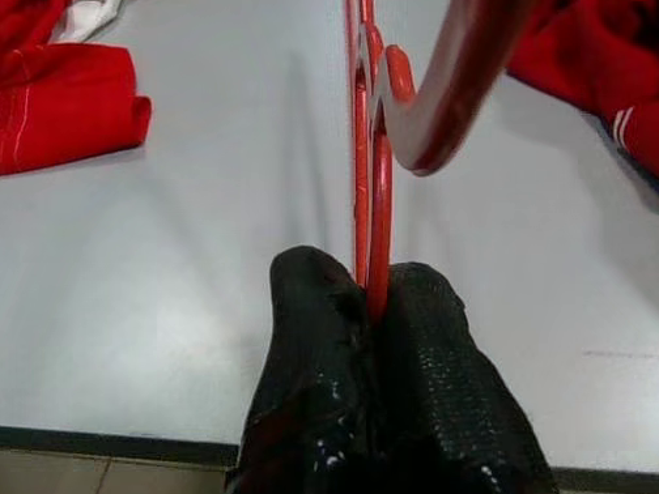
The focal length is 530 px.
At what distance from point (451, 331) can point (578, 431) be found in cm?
11.1

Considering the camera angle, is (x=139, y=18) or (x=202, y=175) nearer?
(x=202, y=175)

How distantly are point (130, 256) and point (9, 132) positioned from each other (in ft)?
0.382

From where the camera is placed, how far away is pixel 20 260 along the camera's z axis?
0.209 meters

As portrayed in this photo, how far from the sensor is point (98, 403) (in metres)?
0.169

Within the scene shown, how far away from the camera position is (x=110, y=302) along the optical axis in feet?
0.640

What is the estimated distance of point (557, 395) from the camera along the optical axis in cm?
16.4

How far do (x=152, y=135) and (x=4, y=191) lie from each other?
71 mm

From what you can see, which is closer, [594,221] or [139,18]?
[594,221]

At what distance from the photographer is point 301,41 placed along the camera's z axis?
32.4 centimetres

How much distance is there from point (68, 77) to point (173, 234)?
15.3 cm

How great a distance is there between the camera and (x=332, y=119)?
269 millimetres

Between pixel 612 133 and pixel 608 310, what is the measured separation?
0.109 m

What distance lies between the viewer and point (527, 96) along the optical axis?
279 mm

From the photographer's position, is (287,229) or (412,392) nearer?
(412,392)

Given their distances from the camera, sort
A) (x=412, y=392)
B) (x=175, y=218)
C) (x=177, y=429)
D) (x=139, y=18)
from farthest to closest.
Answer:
1. (x=139, y=18)
2. (x=175, y=218)
3. (x=177, y=429)
4. (x=412, y=392)

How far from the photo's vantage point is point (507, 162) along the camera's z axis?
0.792 ft

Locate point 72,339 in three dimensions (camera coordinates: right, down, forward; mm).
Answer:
(-91, 33, 185)

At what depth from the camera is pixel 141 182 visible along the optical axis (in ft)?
0.781

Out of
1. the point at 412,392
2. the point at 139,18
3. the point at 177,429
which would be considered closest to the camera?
the point at 412,392

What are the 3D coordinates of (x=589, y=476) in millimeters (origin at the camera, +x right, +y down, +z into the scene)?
(74, 65, 151)

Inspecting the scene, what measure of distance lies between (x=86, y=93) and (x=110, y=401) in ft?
0.610

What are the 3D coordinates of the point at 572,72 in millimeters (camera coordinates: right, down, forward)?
(128, -92, 277)
